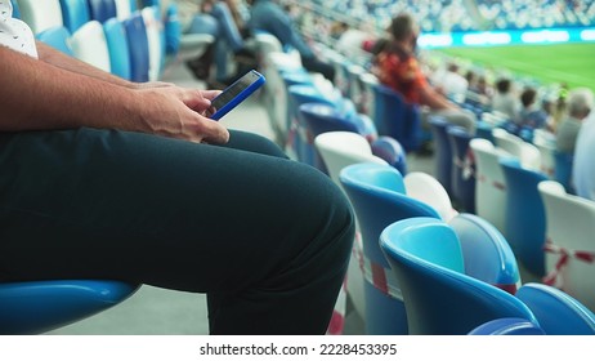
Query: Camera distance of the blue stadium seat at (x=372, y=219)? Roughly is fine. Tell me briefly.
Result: 3.0 meters or so.
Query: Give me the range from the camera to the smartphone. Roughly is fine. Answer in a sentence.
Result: I'd estimate 2.7 meters.
